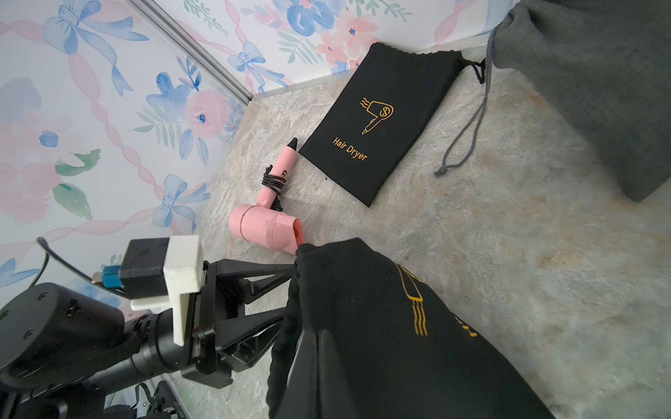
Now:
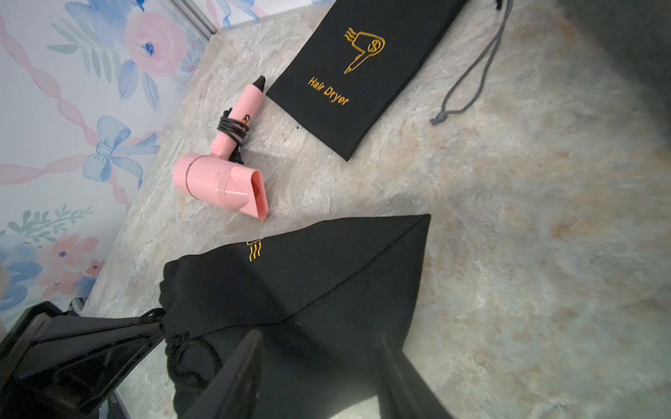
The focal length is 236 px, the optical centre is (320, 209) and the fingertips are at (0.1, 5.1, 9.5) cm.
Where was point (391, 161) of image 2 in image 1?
[405, 206]
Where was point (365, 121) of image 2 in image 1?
[381, 174]
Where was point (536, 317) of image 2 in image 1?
[530, 333]
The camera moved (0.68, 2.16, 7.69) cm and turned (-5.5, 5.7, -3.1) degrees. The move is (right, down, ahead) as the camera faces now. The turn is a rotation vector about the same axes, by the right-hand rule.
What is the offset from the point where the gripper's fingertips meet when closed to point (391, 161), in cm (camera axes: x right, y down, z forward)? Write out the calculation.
In image 1: (405, 206)
Lens distortion: small, but non-square pixels can throw off triangulation
Depth: about 28.4 cm
Right of the camera: about 8.5 cm
Down from the camera: about -5.5 cm
From the fingertips = (right, down, depth) - fingertips = (8.5, -5.5, 28.4) - (0.1, 5.1, 9.5) = (8.4, -10.6, 18.9) cm
Would the fingertips close on that exact spot? no
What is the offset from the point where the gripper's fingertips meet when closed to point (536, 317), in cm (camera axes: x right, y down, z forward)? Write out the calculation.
In image 1: (530, 333)
Lens distortion: small
Corrected for the turn = (530, 333) rotated by (5.5, -5.7, 3.1) degrees = (478, 307)
Shift in x = 478 - 536 = -58 px
Pixels from centre = 478 - 320 = 158 px
Depth = (focal length * move right - pixels from centre * move ahead) / shift = (236 * 0.68 - 158 * 7.69) / (-58) = (160.48 - 1215.02) / (-58) = -1054.54 / (-58) = 18.2 cm
Right of the camera: about 16.8 cm
Down from the camera: about 7.9 cm
From the fingertips = (right, down, depth) - fingertips = (16.8, 7.9, 18.2) - (0.1, 5.1, 9.5) = (16.7, 2.8, 8.7) cm
Would the fingertips close on that exact spot? no
